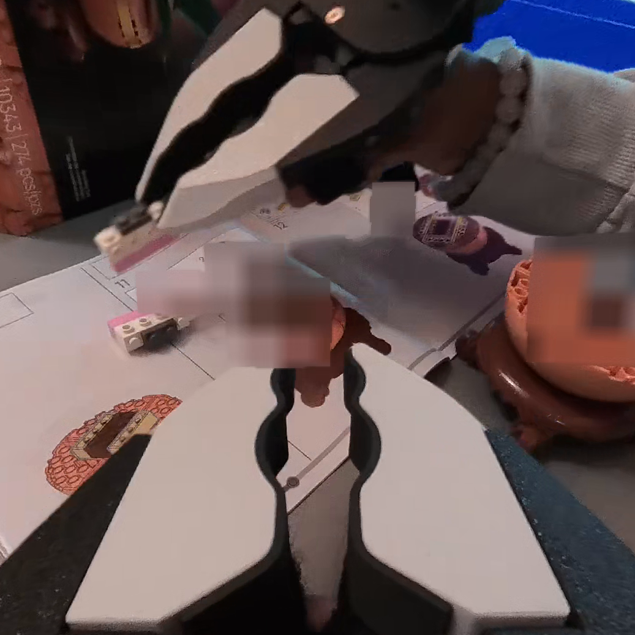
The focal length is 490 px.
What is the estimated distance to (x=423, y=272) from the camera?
305mm

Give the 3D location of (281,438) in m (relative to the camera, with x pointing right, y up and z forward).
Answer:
(-0.007, -0.027, 0.102)

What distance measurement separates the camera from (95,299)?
0.25m

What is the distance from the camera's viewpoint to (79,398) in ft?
0.66

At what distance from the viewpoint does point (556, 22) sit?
0.37m

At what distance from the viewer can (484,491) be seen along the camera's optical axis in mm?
77

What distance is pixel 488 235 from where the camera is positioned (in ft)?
1.15

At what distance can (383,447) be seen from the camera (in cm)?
8.8

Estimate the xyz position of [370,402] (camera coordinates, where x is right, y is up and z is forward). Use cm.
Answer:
(1.1, -1.9, 10.1)

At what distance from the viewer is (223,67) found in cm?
21.8

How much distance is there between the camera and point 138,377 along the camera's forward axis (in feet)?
0.70
